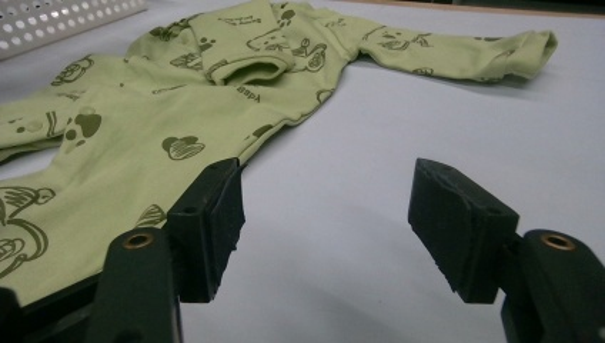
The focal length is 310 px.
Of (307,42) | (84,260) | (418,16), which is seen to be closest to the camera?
(84,260)

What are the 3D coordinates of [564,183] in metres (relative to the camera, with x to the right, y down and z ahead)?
(0.142, 0.007, 0.166)

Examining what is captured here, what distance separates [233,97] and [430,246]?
0.19 metres

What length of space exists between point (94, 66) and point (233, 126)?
0.606 feet

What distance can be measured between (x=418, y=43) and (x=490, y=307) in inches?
10.42

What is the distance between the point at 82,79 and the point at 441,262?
1.141 feet

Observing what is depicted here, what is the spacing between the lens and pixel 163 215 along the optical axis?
6.36 inches

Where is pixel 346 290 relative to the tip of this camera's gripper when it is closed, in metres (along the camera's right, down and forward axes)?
(0.010, 0.045, 0.020)

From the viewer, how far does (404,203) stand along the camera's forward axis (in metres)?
0.17

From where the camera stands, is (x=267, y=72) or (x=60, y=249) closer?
(x=60, y=249)

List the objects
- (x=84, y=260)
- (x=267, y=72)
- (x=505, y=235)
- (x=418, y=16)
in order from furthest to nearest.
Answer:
(x=418, y=16)
(x=267, y=72)
(x=84, y=260)
(x=505, y=235)

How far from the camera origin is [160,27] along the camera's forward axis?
0.35m

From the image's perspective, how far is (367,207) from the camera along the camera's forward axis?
165mm

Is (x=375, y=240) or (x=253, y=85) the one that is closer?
(x=375, y=240)

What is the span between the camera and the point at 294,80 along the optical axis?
0.879 ft

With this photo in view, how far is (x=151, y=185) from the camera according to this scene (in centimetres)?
18.5

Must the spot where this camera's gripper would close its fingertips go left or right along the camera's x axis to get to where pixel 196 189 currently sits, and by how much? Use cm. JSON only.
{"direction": "left", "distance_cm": 3.6}

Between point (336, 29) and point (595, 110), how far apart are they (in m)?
0.24

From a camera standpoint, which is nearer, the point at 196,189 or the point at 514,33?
the point at 196,189

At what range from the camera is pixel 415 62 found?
0.913 ft

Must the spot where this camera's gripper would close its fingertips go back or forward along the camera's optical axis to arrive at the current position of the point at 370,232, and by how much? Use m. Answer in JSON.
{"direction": "forward", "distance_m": 0.041}

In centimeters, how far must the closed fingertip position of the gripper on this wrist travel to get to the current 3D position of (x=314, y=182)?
7.0

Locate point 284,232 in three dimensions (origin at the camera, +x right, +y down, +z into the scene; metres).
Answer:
(-0.009, 0.031, 0.158)

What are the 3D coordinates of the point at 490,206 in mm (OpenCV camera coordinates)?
(44, 8, 72)

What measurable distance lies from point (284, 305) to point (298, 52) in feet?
0.86

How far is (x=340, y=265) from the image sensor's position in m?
0.14

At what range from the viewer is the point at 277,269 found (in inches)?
5.62
